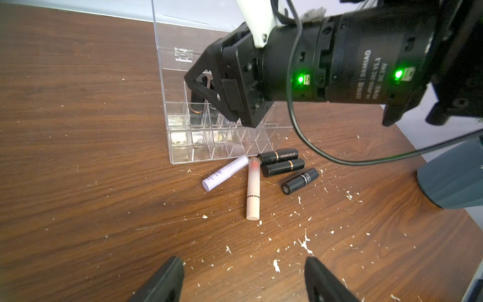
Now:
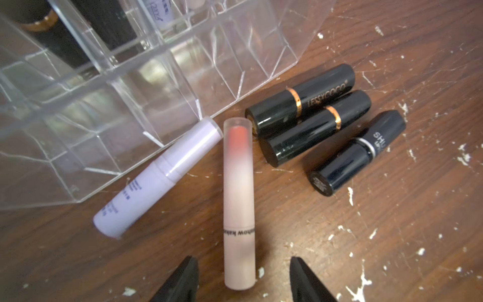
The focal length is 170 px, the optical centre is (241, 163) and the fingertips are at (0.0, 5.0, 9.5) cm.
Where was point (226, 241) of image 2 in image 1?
[248, 199]
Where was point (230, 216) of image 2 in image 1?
[251, 190]
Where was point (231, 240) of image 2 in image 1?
[251, 198]
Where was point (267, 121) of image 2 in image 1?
[265, 160]
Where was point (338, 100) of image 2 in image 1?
[292, 159]
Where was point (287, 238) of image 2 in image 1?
[272, 211]
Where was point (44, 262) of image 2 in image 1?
[173, 196]
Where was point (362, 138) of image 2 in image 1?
[302, 175]
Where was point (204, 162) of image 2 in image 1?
[240, 173]
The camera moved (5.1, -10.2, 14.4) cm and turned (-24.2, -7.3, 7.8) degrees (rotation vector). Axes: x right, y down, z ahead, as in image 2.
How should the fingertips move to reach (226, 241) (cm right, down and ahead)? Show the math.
Same point in image 1: (248, 199)
Lens distortion: small
Without the rotation = (248, 199) rotated by (24.2, 7.3, -7.8) degrees = (270, 123)
Shift in y = 123 - 241 = -118 px
Pixels from centre = 123 - 163 = -40 px
Depth = (focal length · move down - pixels from centre · move ahead) / shift = (170 · (-10.2) - (-40) · 14.4) / (-118) = (-1734 - (-576)) / (-118) = -1158 / (-118) = 9.8 cm
Right of the camera ≈ -0.9 cm
Down from the camera ≈ 4.1 cm
From the fingertips = (right, down, depth) - fingertips = (-0.9, 4.1, 9.8) - (0.0, 5.0, 9.5) = (-0.9, -0.9, 0.3) cm
Is that point where the fingertips would close? maybe
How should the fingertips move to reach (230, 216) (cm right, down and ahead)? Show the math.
Same point in image 1: (251, 190)
Lens distortion: small
Without the rotation = (251, 190) rotated by (24.2, 7.3, -7.8) degrees = (272, 114)
Shift in y = 114 - 216 = -102 px
Pixels from centre = 114 - 163 = -49 px
Depth = (focal length · move down - pixels from centre · move ahead) / shift = (170 · (-10.2) - (-49) · 14.4) / (-102) = (-1734 - (-705.6)) / (-102) = -1028.4 / (-102) = 10.1 cm
Right of the camera ≈ -0.7 cm
Down from the camera ≈ 2.9 cm
From the fingertips = (right, down, depth) - fingertips = (-0.7, 2.9, 10.1) - (0.0, 5.0, 9.5) = (-0.7, -2.1, 0.6) cm
Is that point where the fingertips would close? maybe
